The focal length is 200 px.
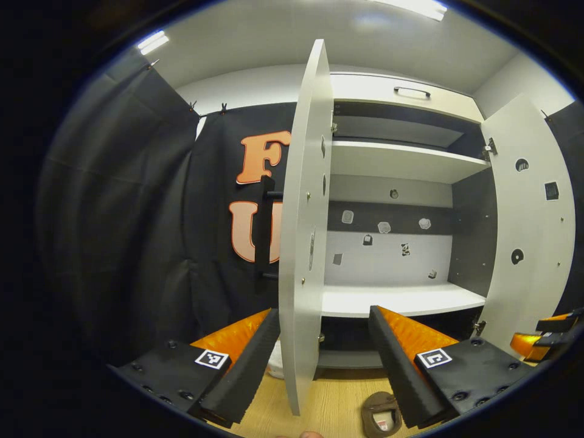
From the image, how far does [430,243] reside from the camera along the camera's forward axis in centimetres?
60.8

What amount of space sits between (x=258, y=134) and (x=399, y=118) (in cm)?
75.1

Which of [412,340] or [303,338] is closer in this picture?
[412,340]

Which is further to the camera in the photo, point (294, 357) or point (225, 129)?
point (225, 129)

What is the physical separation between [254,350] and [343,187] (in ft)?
2.263

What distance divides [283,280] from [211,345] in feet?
0.304

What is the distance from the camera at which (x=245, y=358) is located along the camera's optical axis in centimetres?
7.7

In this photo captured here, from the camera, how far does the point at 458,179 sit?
525mm

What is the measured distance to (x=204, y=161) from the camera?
0.964 metres

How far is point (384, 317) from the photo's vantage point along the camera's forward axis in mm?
109

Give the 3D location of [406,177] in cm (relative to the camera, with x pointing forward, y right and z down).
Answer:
(62.7, 42.7, -18.4)

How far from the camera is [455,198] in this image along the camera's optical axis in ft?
1.848

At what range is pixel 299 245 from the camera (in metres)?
0.177

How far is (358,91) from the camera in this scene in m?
0.422

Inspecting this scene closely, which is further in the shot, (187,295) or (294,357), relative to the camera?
(187,295)

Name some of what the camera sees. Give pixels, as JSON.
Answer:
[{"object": "shoe", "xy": [381, 415]}]

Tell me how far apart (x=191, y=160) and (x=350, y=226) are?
0.906 m

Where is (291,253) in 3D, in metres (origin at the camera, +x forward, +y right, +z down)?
(0.165, -0.001, 0.034)
